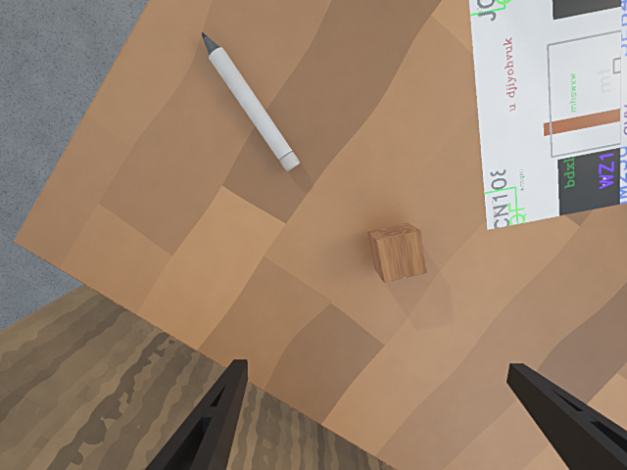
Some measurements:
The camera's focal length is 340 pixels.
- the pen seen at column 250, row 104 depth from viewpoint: 20.9 cm
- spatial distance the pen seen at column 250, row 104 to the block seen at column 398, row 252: 12.9 cm
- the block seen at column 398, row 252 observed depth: 21.3 cm
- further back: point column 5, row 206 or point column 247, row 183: Point column 5, row 206
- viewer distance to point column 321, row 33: 21.1 cm
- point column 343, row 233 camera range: 23.9 cm
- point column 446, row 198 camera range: 23.6 cm
